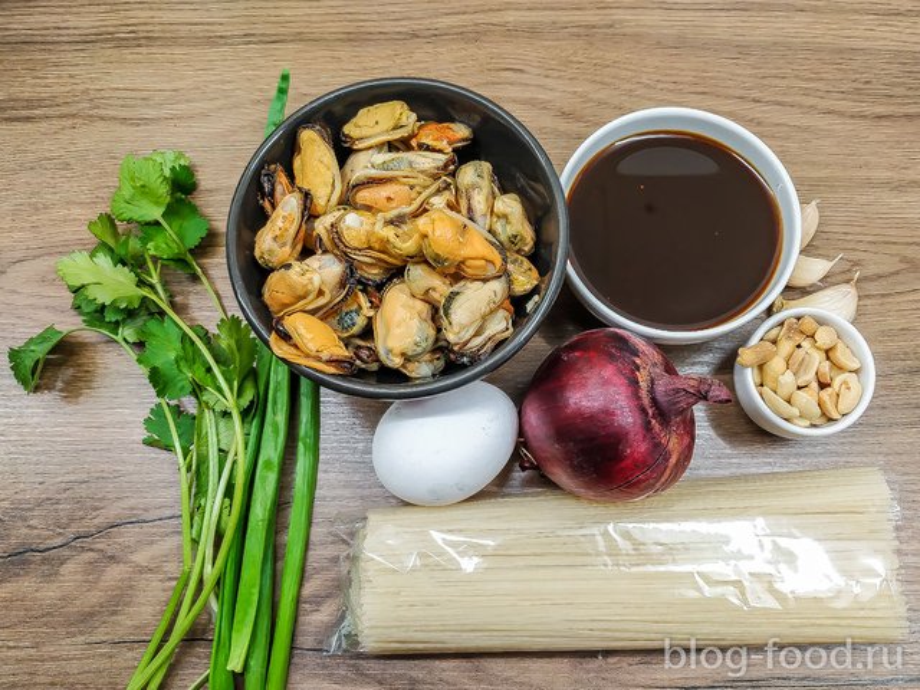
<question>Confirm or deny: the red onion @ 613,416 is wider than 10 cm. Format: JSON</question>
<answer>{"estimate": false}</answer>
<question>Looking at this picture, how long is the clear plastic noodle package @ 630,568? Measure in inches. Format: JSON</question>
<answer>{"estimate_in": 8.8}</answer>
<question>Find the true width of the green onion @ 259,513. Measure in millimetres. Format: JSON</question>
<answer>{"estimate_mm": 10}</answer>
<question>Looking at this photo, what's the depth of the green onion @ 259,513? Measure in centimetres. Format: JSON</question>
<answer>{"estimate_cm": 53.2}</answer>
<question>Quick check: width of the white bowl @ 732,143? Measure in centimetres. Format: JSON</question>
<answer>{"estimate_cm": 9.6}</answer>
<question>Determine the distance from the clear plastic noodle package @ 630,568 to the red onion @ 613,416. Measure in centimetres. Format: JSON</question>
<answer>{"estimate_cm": 6.9}</answer>
